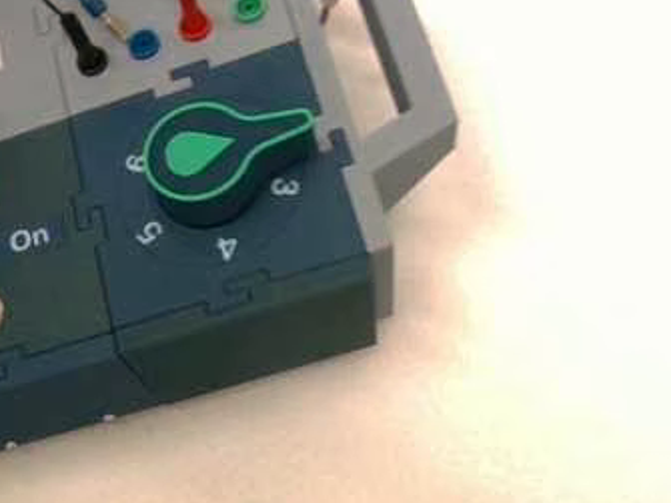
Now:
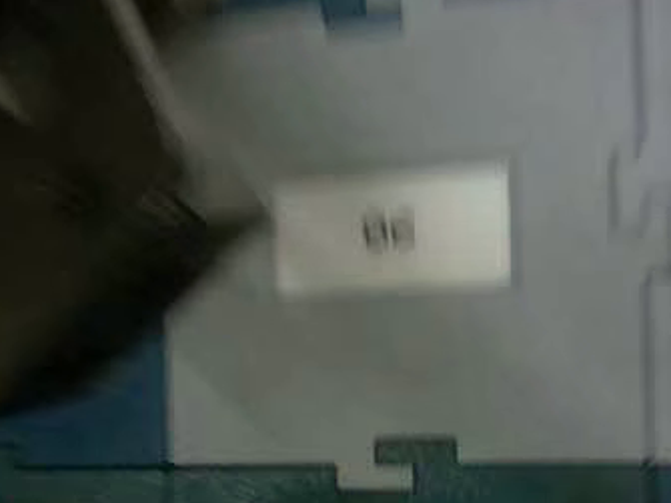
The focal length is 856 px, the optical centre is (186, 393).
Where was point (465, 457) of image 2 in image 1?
out of view
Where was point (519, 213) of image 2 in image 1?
[0, 39]
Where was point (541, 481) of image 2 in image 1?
[24, 139]
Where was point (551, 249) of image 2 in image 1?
[15, 49]
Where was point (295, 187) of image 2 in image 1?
out of view
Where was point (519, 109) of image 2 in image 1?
out of view
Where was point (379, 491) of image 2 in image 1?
out of view
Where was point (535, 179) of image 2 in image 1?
[5, 25]
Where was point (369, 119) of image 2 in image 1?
out of view
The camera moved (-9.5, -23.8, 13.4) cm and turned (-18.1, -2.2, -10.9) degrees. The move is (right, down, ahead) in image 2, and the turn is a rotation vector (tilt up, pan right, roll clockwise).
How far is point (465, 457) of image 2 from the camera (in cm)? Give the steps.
Match in image 1: out of view, so can't triangulate
Depth by eye ~ 17.5 cm
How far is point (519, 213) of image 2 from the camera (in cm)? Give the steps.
Match in image 1: (0, 39)
Lens distortion: small
Without the rotation = (0, 39) rotated by (18.1, 2.2, 10.9) degrees = (111, -369)
Parallax in y = -369 - 213 = -582 px
Pixels from centre = -369 - 393 = -762 px
Depth = (focal length * move down - pixels from centre * move ahead) / parallax = (856 * (-23.8) - (-762) * 13.4) / (-582) = (-20372.8 - (-10210.8)) / (-582) = -10162 / (-582) = 17.5 cm
